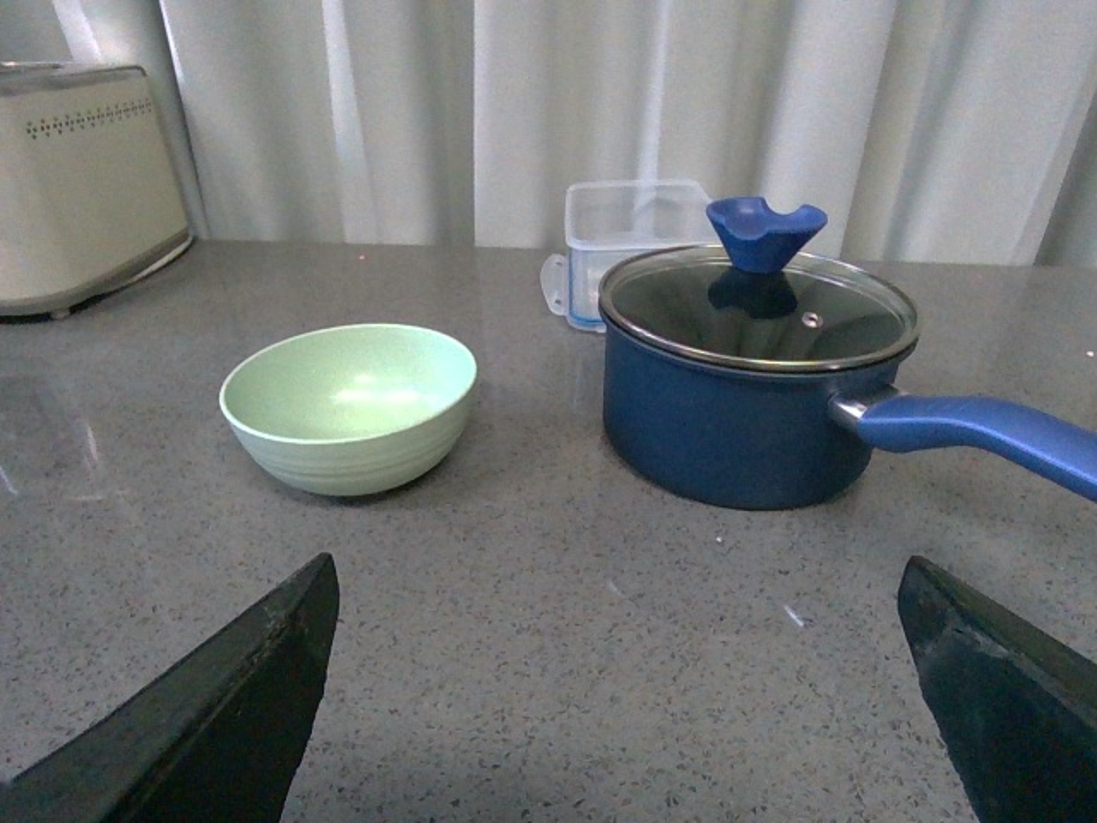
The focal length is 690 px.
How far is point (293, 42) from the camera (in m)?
0.662
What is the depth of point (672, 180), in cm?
69.2
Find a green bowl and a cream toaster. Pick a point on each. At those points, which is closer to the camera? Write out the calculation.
Green bowl: pixel (348, 410), depth ≈ 41.8 cm
Cream toaster: pixel (93, 218), depth ≈ 59.0 cm
Depths: 41.8 < 59.0
Closer: green bowl
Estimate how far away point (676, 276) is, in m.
0.402
